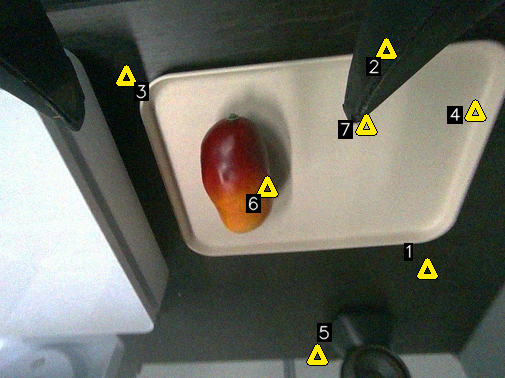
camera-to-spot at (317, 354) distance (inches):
22.4
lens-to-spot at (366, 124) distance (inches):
11.2
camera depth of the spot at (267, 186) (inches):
10.7
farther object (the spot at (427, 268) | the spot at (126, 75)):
spot at (427, 268)
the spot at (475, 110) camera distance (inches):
10.8
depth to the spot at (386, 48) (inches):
3.0
